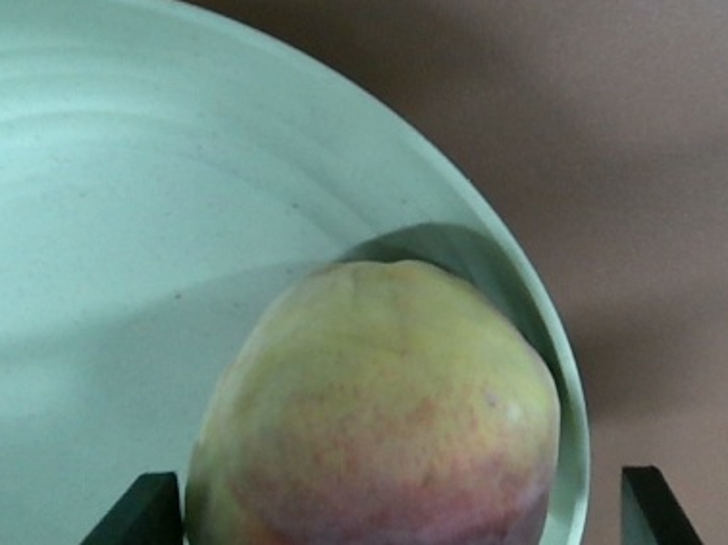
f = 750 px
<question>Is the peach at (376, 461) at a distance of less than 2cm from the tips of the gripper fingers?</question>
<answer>Nope</answer>
